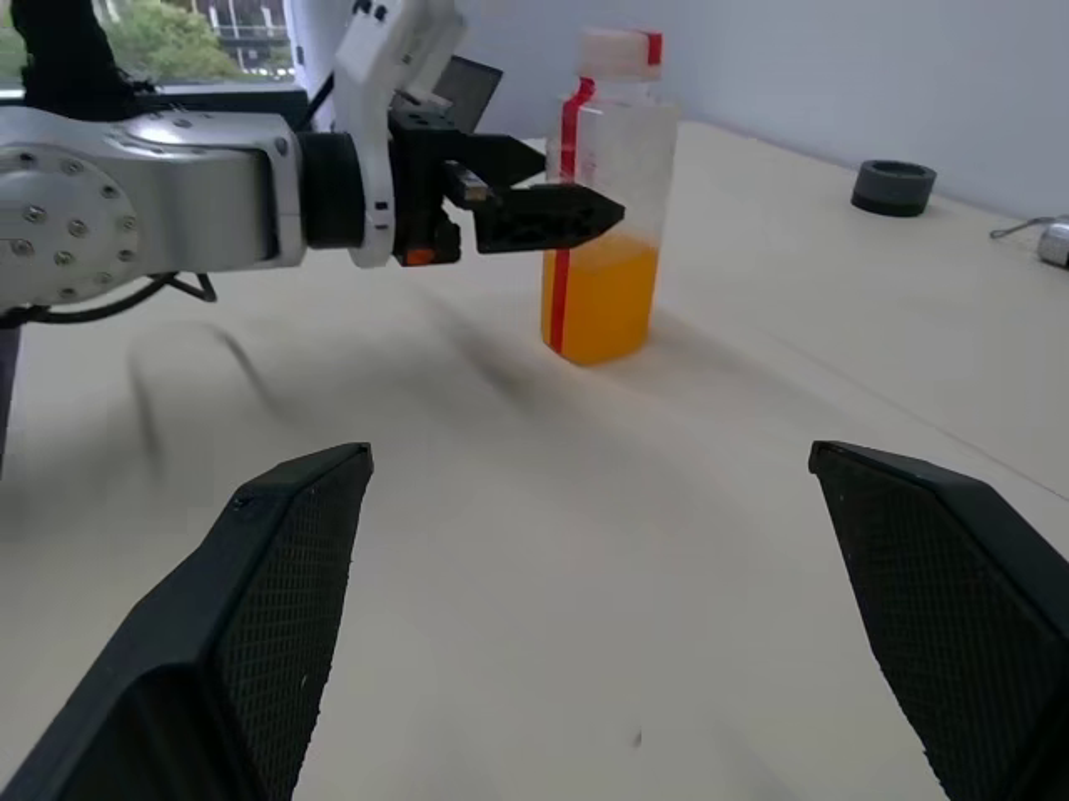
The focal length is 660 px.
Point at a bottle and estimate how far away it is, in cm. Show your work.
Position in the image: (610, 146)
Edge pixels: (583, 365), (626, 32)
Size in the image = sqrt((626 - 583)**2 + (365 - 32)**2) = 336 px
Real size ~ 16.3 cm
Distance = focal length * real size / size in the image = 660 * 16.3 / 336 = 32.0 cm
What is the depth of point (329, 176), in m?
0.269
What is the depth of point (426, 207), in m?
0.289
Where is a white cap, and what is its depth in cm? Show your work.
Position in the image: (610, 54)
Edge pixels: (582, 52), (662, 57)
Size in the image = sqrt((662 - 582)**2 + (57 - 52)**2) = 80 px
Real size ~ 3.7 cm
Distance = focal length * real size / size in the image = 660 * 3.7 / 80 = 30.5 cm
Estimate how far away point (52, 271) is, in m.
0.232
